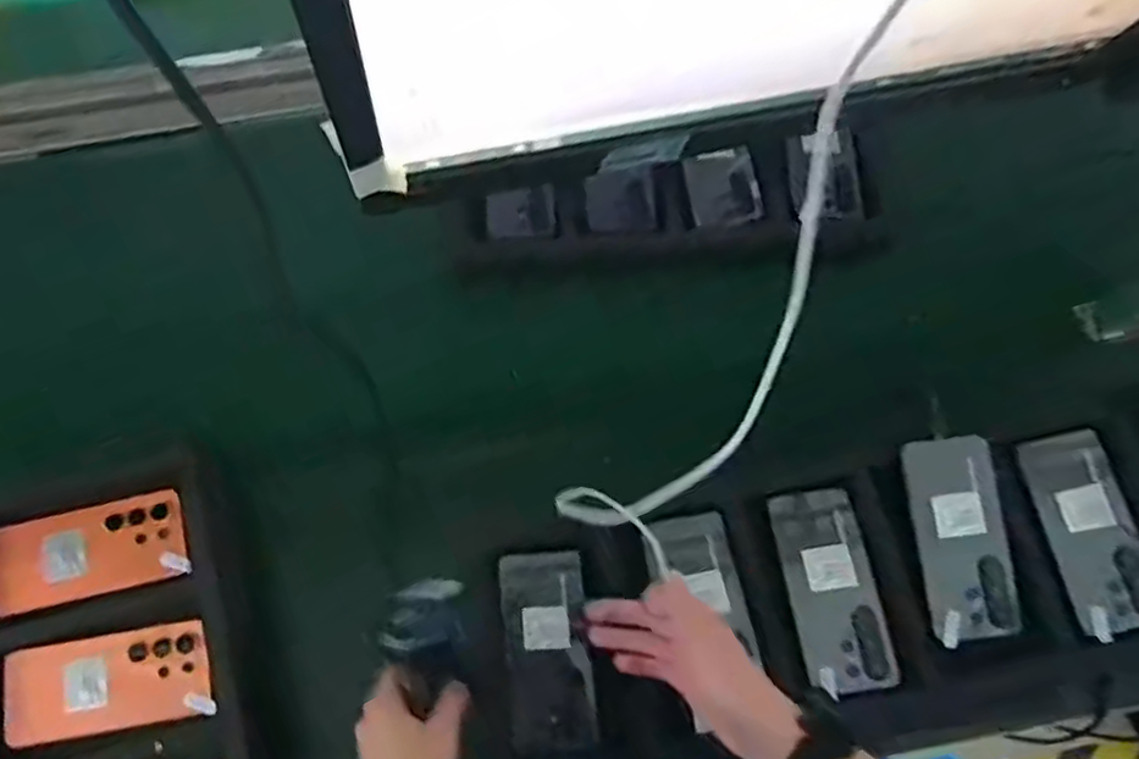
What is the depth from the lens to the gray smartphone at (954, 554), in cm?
62.7
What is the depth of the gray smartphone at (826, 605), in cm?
63.1
